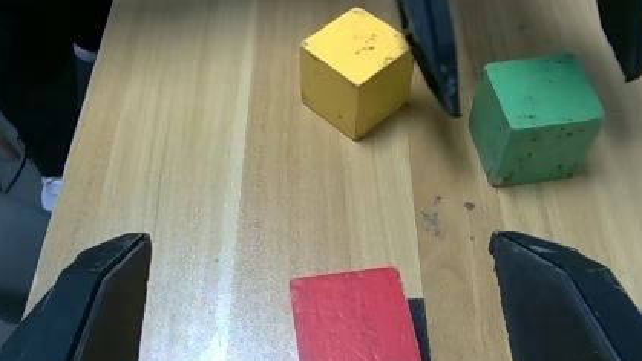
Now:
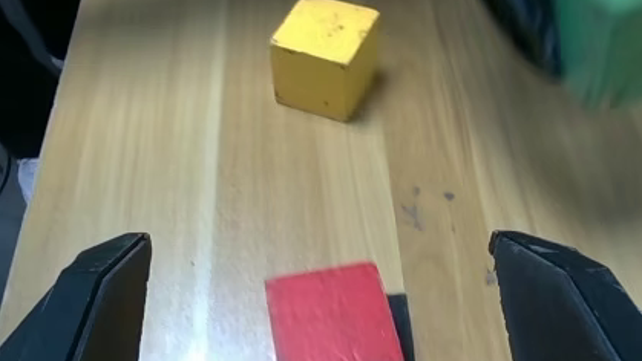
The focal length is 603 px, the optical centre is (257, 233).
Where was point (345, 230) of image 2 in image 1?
[366, 234]
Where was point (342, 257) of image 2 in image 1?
[363, 261]
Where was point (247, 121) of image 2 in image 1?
[274, 122]
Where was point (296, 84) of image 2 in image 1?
[322, 91]
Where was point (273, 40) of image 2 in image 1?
[304, 44]
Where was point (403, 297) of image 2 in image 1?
[421, 302]
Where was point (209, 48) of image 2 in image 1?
[238, 48]
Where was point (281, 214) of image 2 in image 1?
[304, 216]
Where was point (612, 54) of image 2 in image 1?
moved
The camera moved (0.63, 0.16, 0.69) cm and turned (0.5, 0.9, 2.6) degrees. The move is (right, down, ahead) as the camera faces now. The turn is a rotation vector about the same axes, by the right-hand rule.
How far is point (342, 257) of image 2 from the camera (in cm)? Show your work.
Match in image 1: (363, 261)
Lens distortion: small
Corrected for the turn = (363, 261) rotated by (-0.5, -0.9, -2.6) degrees = (355, 262)
Shift in x = 355 - 342 = 13 px
Pixels from centre = 355 - 257 = 98 px
Depth = (focal length * move right - pixels from centre * move ahead) / shift = (603 * 0.63 - 98 * 0.69) / 13 = (379.89 - 67.62) / 13 = 312.27 / 13 = 24.0 cm
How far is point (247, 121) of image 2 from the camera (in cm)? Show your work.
Match in image 1: (274, 122)
Lens distortion: small
Corrected for the turn = (274, 122) rotated by (-0.5, -0.9, -2.6) degrees = (260, 127)
Shift in x = 260 - 247 = 13 px
Pixels from centre = 260 - 257 = 3 px
Depth = (focal length * move right - pixels from centre * move ahead) / shift = (603 * 0.63 - 3 * 0.69) / 13 = (379.89 - 2.07) / 13 = 377.82 / 13 = 29.1 cm
